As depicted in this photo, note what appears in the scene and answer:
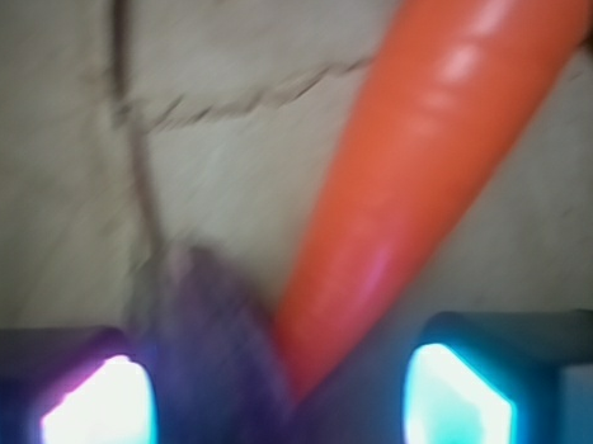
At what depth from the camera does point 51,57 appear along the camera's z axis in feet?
0.254

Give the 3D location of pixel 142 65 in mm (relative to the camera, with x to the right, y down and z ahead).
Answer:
(-31, -32, 81)

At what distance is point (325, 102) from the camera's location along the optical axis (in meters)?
0.086

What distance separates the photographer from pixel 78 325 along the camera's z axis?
80 millimetres

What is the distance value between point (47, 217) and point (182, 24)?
48mm

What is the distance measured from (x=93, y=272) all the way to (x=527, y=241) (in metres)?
0.090

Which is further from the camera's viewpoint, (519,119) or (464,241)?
(464,241)

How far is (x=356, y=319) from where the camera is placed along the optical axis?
72mm

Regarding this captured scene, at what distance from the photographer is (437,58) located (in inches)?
2.52

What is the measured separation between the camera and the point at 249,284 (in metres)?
0.085

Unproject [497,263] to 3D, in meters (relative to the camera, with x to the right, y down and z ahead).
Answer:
(0.042, 0.009, 0.090)

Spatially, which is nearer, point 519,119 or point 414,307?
point 519,119

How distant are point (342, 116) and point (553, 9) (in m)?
0.040

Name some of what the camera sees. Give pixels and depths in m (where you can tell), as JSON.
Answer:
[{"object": "small dark brown wood chip", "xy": [215, 340]}, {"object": "glossy orange toy carrot", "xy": [437, 137], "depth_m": 0.066}]

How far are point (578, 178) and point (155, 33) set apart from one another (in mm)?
94

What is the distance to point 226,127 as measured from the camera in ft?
0.274

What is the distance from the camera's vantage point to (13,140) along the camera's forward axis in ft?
0.255
